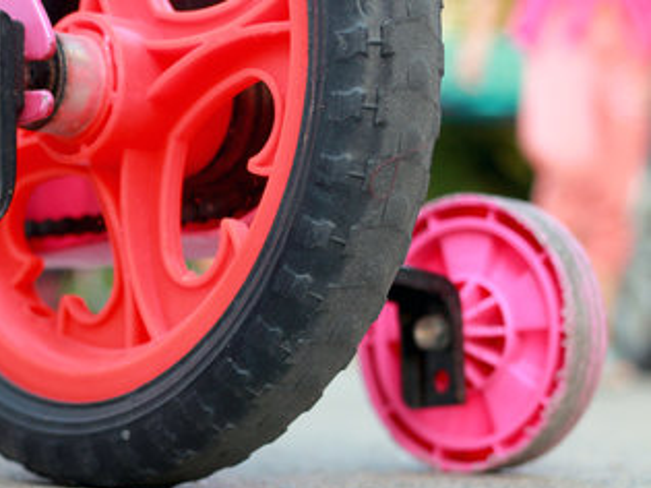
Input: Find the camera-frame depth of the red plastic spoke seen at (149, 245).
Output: 26.1 inches
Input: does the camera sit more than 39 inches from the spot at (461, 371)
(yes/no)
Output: no
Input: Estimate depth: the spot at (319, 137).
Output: 23.0 inches
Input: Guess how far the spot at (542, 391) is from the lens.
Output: 27.8 inches
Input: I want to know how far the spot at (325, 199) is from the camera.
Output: 22.9 inches
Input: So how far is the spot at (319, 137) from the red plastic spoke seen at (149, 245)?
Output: 3.9 inches
